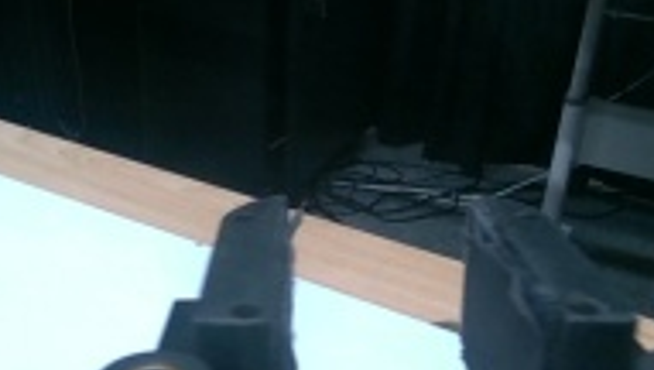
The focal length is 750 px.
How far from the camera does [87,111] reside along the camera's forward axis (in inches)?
62.54

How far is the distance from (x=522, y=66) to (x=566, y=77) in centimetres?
11.5

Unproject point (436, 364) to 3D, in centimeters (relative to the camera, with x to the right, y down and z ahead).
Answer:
(5.1, 8.4, 34.4)

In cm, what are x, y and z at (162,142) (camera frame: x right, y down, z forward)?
(-38.2, -9.7, 172.4)

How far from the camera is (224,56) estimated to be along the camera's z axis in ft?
5.159

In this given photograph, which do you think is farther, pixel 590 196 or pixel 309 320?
pixel 590 196

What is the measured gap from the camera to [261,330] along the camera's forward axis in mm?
71

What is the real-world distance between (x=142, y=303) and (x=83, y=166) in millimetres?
207

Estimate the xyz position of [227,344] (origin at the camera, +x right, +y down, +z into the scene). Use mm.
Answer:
(-10, 16, 72)

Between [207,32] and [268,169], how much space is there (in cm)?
32.0

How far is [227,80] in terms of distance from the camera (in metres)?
1.591

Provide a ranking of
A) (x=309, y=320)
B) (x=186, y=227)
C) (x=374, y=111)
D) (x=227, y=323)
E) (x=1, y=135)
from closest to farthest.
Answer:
1. (x=227, y=323)
2. (x=309, y=320)
3. (x=186, y=227)
4. (x=1, y=135)
5. (x=374, y=111)

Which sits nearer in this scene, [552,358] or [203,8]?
[552,358]

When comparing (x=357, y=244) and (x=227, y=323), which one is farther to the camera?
(x=357, y=244)

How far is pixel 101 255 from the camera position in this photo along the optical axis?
408 mm

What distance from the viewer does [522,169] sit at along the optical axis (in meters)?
2.055

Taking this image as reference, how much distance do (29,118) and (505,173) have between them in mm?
1235

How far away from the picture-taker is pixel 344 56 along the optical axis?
6.073 ft

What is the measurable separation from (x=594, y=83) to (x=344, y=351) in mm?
1395

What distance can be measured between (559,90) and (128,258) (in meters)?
1.704

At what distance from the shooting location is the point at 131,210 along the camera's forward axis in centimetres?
48.7

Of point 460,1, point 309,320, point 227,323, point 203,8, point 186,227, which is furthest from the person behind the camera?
point 460,1

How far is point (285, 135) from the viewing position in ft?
5.391
